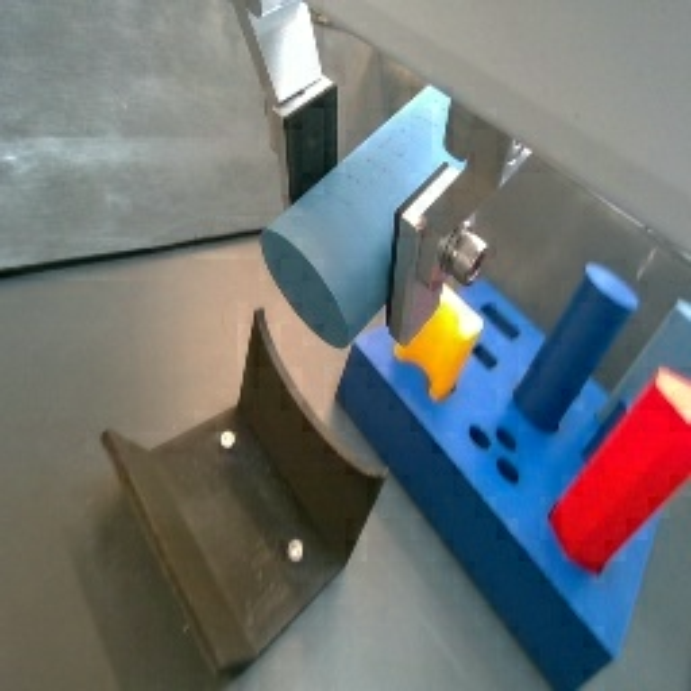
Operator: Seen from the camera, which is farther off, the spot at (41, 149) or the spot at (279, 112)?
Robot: the spot at (41, 149)
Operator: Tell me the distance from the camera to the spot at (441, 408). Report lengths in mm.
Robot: 327 mm
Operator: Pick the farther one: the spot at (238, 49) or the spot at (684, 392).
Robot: the spot at (238, 49)
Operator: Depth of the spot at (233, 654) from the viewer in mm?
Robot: 202 mm
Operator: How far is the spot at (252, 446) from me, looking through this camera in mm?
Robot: 301 mm
